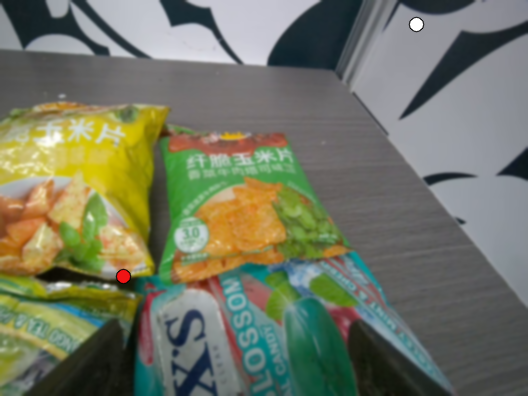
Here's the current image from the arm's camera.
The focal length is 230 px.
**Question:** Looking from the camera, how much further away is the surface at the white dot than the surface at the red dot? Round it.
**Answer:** 9 inches.

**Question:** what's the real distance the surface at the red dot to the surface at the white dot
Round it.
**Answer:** 18 inches.

